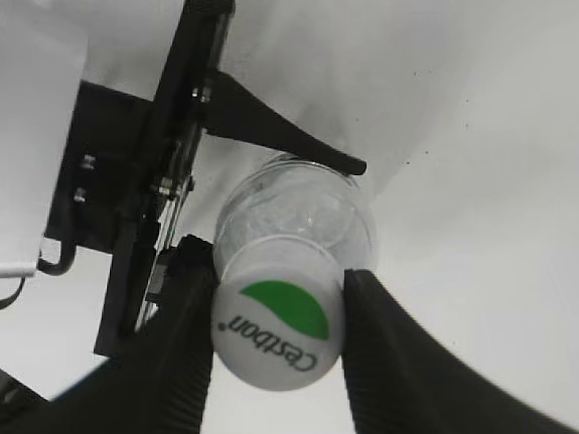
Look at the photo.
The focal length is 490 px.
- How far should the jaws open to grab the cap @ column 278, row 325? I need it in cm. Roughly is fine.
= 3
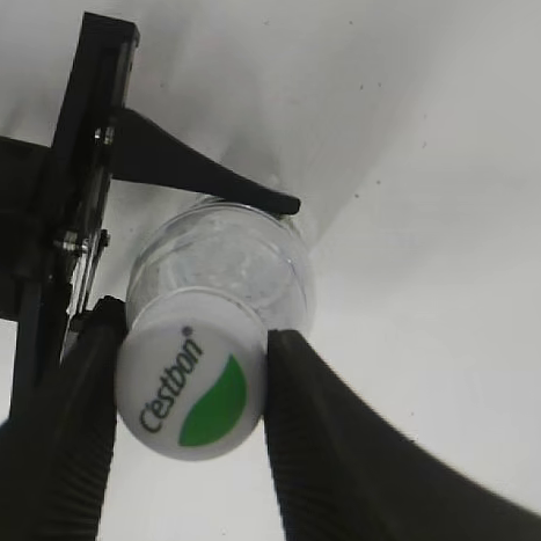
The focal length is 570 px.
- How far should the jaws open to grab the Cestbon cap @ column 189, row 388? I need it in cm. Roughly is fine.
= 3
